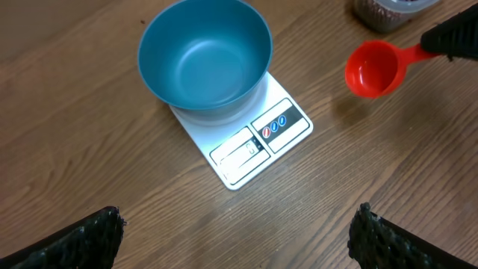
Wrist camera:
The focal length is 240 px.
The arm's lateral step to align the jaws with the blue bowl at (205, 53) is 5.3 cm left.
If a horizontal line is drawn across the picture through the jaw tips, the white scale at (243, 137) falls above it.
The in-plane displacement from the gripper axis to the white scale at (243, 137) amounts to 0.5 cm right and 8.2 cm down.
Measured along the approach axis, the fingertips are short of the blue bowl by 31.1 cm.
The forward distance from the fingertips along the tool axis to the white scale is 23.5 cm.
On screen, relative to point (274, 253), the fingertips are higher.
